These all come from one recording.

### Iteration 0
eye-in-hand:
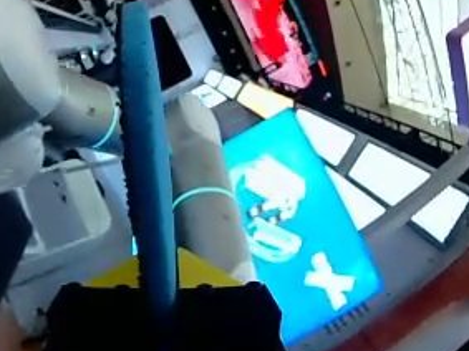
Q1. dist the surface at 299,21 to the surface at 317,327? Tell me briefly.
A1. Estimated: 6.22 m.

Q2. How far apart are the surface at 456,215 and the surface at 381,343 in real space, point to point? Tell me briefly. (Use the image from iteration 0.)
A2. Looks like 1.24 m.

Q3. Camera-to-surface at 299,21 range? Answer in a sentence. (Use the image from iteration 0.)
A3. Its depth is about 6.45 m.


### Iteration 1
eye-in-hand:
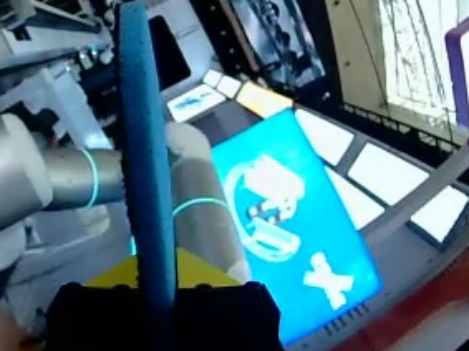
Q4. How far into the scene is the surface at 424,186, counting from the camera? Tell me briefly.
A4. Around 1.94 m.

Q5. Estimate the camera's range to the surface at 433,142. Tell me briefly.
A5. Around 4.50 m.

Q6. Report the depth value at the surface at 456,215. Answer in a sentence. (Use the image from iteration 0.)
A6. Its depth is about 2.53 m.

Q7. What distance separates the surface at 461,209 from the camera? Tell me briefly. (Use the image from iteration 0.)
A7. Roughly 2.54 m.

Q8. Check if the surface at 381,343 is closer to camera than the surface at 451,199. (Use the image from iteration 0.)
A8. yes

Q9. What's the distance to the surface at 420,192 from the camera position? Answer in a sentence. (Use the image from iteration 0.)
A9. It's about 1.93 m away.

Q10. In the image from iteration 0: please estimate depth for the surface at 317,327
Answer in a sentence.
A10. I'd say 1.60 m.

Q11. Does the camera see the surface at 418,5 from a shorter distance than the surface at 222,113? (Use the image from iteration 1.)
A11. yes

